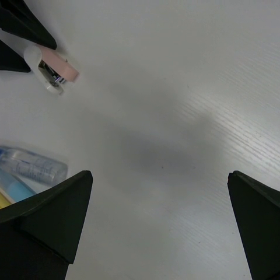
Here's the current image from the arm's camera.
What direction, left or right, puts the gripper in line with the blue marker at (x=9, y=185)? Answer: Left.
